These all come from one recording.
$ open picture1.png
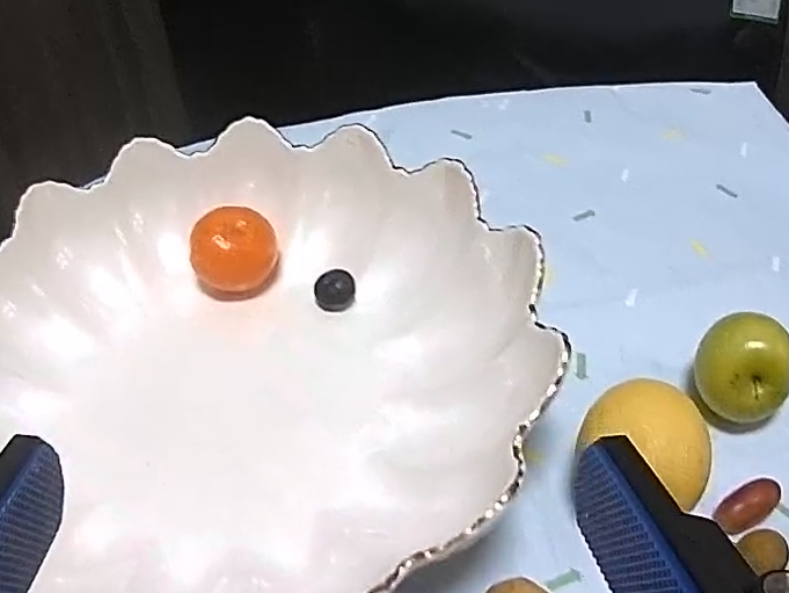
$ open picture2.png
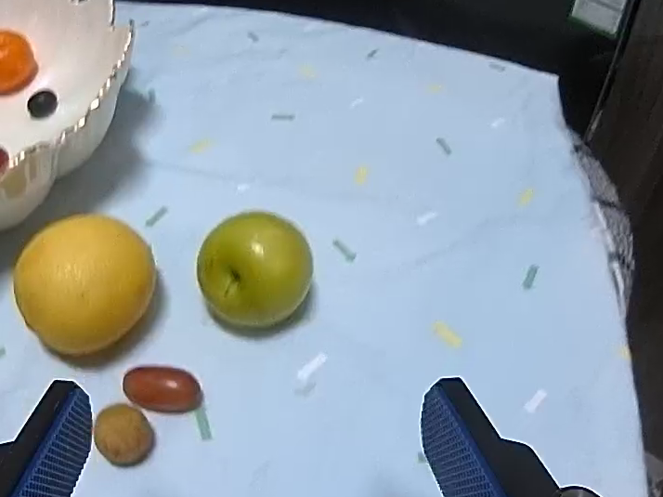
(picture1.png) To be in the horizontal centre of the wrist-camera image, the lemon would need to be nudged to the left.
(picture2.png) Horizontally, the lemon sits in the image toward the left.
